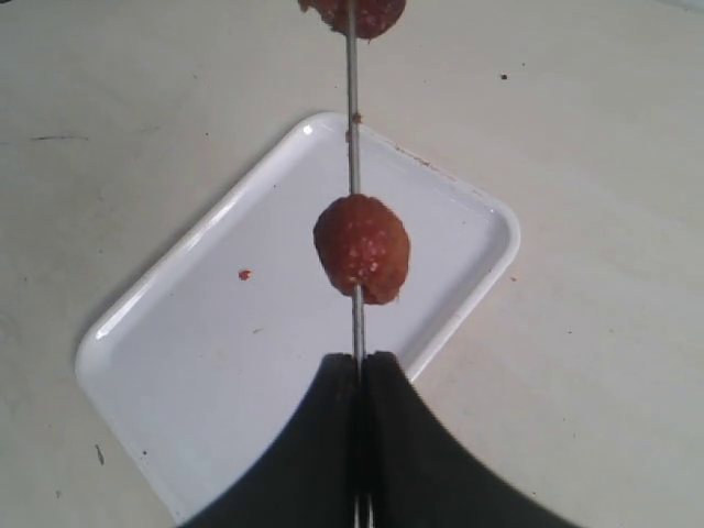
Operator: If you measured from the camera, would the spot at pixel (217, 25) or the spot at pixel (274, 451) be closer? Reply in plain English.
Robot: Looking at the spot at pixel (217, 25) and the spot at pixel (274, 451), the camera sits closer to the spot at pixel (274, 451).
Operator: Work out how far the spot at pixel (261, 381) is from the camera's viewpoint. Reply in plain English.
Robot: The spot at pixel (261, 381) is at a depth of 331 mm.
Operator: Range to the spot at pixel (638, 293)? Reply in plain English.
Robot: The z-distance from the camera to the spot at pixel (638, 293) is 300 mm.
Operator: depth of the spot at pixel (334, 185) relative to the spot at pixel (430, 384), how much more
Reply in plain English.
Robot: Seen from the camera, the spot at pixel (334, 185) lies further off than the spot at pixel (430, 384) by about 83 mm.
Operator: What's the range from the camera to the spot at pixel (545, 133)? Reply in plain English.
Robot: From where the picture was taken, the spot at pixel (545, 133) is about 366 mm away.
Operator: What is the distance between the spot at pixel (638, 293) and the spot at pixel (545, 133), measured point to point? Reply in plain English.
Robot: The real-world distance between the spot at pixel (638, 293) and the spot at pixel (545, 133) is approximately 124 mm.
